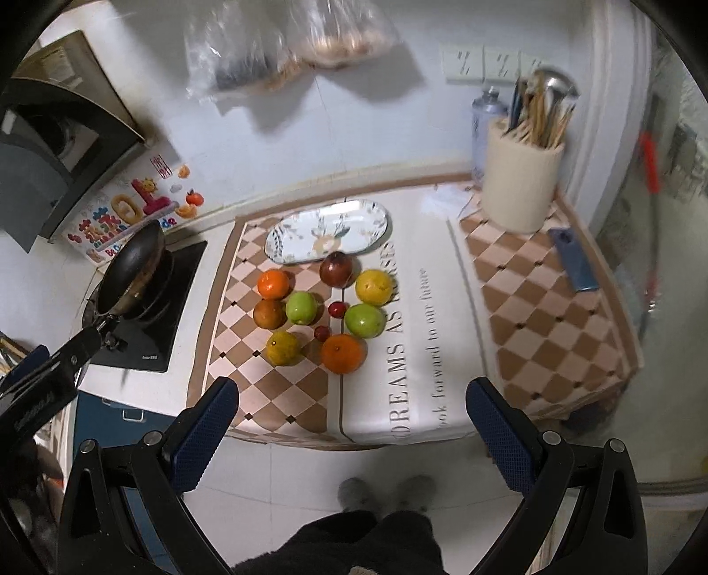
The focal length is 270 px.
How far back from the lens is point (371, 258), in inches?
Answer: 21.3 inches
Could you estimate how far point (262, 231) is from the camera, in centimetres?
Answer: 67.8 centimetres
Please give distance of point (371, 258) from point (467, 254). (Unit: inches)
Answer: 7.6 inches
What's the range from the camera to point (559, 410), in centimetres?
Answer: 34.7 centimetres
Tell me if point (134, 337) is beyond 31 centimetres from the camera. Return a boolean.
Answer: true
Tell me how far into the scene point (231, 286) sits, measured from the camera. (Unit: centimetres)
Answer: 60.1 centimetres
